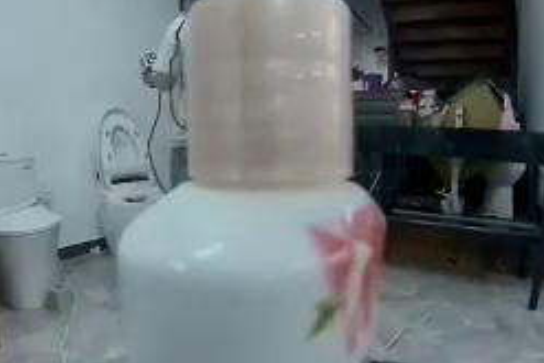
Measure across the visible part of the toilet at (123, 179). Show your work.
True span ~ 35.8 cm
Edge pixels: (100, 181), (155, 178)
Span in the image = sqrt((155 - 100)**2 + (181 - 178)**2) = 55 px
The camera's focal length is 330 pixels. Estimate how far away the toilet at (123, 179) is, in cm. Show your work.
Distance = focal length * true span / span in the image = 330 * 35.8 / 55 = 214.8 cm
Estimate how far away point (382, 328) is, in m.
1.278
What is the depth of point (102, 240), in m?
2.105
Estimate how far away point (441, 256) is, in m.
1.902
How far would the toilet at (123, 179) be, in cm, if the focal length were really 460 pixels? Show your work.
Distance = focal length * true span / span in the image = 460 * 35.8 / 55 = 299.4 cm
